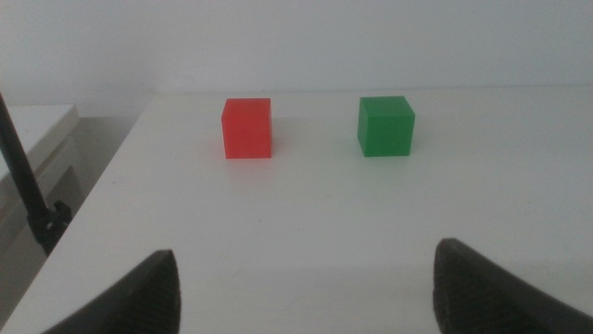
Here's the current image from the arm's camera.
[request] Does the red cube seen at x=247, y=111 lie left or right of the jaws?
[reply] Left, that's it.
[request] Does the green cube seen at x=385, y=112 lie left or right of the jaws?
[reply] Right, that's it.
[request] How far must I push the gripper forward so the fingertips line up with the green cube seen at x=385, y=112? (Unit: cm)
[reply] Estimated 33.8 centimeters.
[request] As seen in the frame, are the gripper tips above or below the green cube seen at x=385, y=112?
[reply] In the frame, the gripper tips are below the green cube seen at x=385, y=112.
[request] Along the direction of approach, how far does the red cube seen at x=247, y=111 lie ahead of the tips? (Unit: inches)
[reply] About 13.5 inches.
